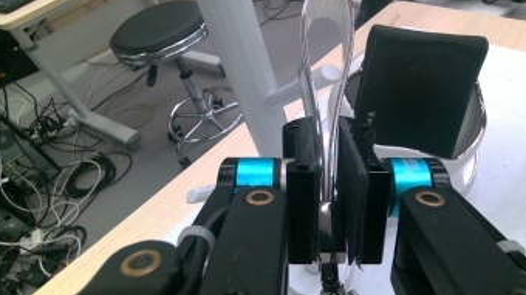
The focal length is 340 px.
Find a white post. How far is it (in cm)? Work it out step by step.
Position in the image: (231, 44)
Opposite edges: (222, 59), (264, 43)
Size in pixels = √((264 − 222)² + (59 − 43)²) = 45 px
True size ≈ 2.0 cm
Distance from the camera = focal length × true size ÷ size in pixels = 340 × 2.0 ÷ 45 = 15.1 cm
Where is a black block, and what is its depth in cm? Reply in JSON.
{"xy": [420, 90], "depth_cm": 26.7}
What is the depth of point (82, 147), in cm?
151.2
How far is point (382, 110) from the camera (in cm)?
27.3
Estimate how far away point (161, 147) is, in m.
1.42
